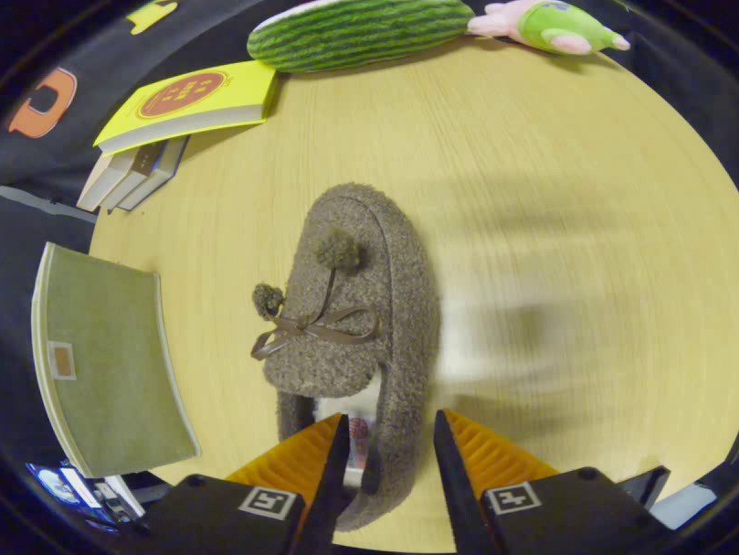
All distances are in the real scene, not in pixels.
**What is the direct line distance between point (207,482) and point (341,99)? No need to be exact. Spell it out.**
Three hundred eighty-three millimetres.

**What is the direct line distance between point (375,447) and point (500,376)? No need to be exact. Spell it out.**
Ninety-three millimetres.

**What is the direct line distance between point (381,101) and point (510,136)? No need to be exact. Spell it out.**
One hundred forty-two millimetres.

**how far away is point (226,288) from the camera in this shot
No need to be exact. Spell it out.**
Two hundred sixty-two millimetres.

**Which is the closer of the two, point (375,447) or point (381,101)?**
Point (375,447).

**I need to know if point (207,482) is closer than 40 millimetres to the camera. Yes or no?**
No.

**Point (500,376) closer than point (341,99)? Yes or no?**
Yes.

**I need to know if point (510,136) is closer than 100 millimetres to the camera. Yes or no?**
No.

